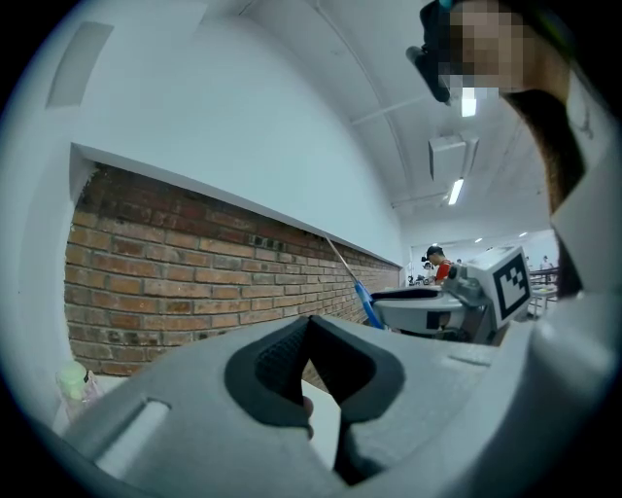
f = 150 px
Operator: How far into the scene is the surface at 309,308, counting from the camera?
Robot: roughly 0.898 m
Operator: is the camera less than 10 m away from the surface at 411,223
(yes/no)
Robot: yes
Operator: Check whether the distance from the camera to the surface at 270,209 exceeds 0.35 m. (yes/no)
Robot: yes
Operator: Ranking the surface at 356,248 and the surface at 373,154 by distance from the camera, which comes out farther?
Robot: the surface at 373,154
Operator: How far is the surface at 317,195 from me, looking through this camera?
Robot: roughly 0.829 m
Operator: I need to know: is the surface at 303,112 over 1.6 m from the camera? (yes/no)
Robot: no
